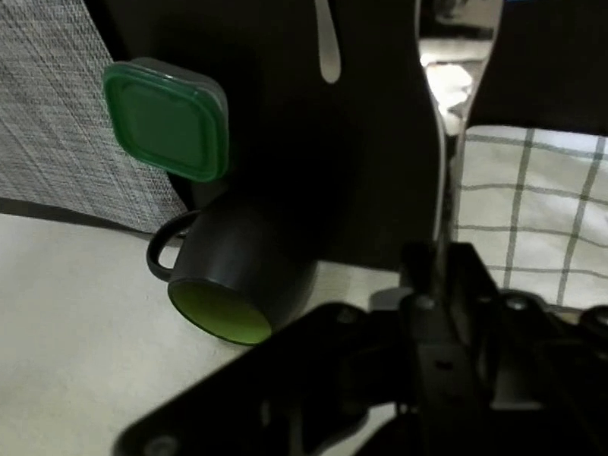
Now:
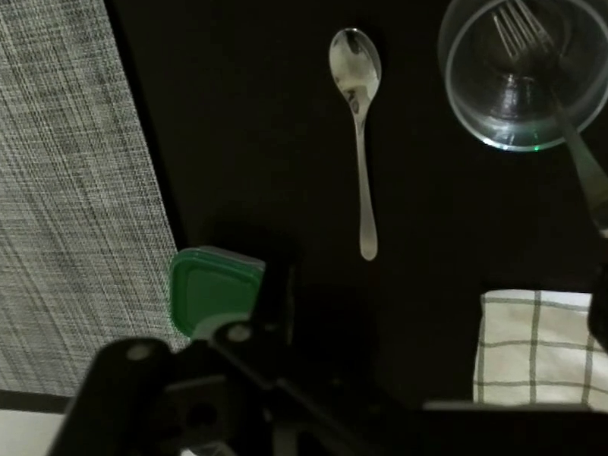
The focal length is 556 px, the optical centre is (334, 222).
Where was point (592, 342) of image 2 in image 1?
[588, 191]
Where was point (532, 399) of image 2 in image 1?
[511, 245]
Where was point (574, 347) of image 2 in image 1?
[566, 194]
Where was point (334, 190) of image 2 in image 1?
out of view
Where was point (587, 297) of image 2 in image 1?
[587, 141]
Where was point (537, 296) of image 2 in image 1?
[528, 136]
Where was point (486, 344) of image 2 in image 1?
[464, 187]
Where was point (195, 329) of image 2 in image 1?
[143, 150]
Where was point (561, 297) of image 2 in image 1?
[556, 139]
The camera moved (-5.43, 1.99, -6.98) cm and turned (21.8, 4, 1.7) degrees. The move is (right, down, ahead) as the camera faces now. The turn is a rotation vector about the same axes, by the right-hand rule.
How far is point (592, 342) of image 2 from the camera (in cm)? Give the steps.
In image 1: (588, 191)
Lens distortion: small
With the camera's turn undone = (588, 191) rotated by (-21.8, -4, -1.7) degrees = (556, 400)
Disparity in y = 400 - 342 = 58 px
Pixels from centre = 400 - 222 = 178 px
Depth = (focal length * move down - pixels from centre * move ahead) / disparity = (556 * 1.99 - 178 * (-6.98)) / 58 = (1106.44 - (-1242.44)) / 58 = 2348.88 / 58 = 40.5 cm
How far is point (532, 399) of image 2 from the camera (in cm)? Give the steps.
In image 1: (511, 245)
Lens distortion: small
With the camera's turn undone = (511, 245) rotated by (-21.8, -4, -1.7) degrees = (487, 463)
Disparity in y = 463 - 399 = 64 px
Pixels from centre = 463 - 222 = 241 px
Depth = (focal length * move down - pixels from centre * move ahead) / disparity = (556 * 1.99 - 241 * (-6.98)) / 64 = (1106.44 - (-1682.18)) / 64 = 2788.62 / 64 = 43.6 cm
